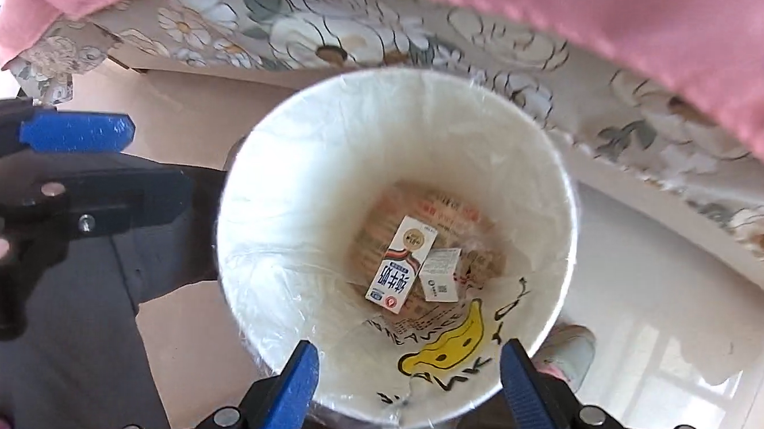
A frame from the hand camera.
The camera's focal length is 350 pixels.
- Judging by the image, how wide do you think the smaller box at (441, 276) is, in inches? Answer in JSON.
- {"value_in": 1.7}
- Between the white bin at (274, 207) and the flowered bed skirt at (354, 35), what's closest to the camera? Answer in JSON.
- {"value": "flowered bed skirt"}
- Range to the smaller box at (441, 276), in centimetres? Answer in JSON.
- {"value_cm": 42.8}
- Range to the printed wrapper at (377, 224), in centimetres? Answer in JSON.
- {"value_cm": 46.4}
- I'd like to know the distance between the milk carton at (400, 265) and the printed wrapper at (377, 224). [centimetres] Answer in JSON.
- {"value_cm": 6.2}
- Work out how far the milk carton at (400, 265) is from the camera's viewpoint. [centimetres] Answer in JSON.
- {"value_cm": 45.1}
